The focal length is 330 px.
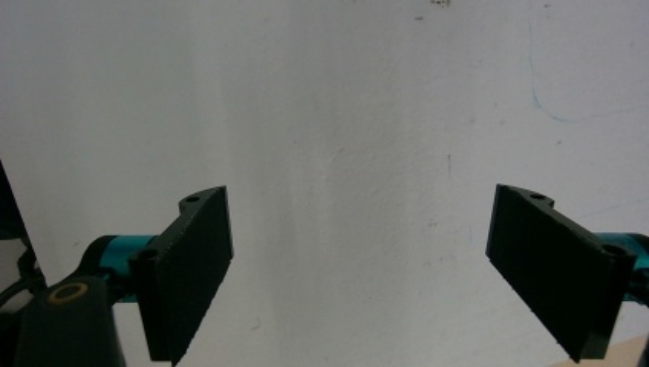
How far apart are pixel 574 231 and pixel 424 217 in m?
0.138

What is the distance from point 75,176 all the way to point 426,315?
8.85 inches

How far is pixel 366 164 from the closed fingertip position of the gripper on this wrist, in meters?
0.089

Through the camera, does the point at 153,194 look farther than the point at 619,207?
No

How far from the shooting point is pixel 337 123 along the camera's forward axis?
190 millimetres

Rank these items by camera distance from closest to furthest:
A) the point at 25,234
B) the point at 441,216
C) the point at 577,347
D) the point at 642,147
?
the point at 577,347 → the point at 25,234 → the point at 441,216 → the point at 642,147

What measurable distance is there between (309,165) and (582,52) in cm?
19.5

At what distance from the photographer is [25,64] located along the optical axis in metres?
0.155

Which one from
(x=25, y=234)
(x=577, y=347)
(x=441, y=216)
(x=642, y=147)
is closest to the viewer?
(x=577, y=347)

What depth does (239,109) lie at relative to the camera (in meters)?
0.178

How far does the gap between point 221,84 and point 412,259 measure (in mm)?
156

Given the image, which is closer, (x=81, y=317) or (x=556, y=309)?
(x=81, y=317)

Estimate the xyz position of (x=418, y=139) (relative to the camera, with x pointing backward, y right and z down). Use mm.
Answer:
(-203, 58, -26)

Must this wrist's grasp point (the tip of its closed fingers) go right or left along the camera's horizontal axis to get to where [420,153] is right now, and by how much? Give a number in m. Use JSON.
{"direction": "right", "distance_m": 0.050}

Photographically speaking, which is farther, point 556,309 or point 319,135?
point 319,135

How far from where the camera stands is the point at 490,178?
0.218 metres

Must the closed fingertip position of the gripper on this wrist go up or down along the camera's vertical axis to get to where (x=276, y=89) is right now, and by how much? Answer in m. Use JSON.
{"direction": "up", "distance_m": 0.057}

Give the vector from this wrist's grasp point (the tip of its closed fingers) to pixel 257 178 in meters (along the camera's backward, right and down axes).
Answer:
(-0.074, -0.046, -0.009)

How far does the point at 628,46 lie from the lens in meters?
0.224

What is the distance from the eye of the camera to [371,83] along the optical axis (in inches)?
7.49

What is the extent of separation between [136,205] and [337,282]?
12.3 centimetres

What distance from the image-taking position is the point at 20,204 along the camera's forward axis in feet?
0.537

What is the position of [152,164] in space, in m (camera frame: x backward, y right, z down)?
(-0.173, -0.090, -0.010)

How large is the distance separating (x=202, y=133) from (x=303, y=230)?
0.078m

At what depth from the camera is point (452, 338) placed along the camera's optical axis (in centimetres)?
23.5

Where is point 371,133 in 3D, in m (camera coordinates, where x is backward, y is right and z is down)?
(-0.196, 0.028, -0.029)

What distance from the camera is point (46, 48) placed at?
15.5 cm
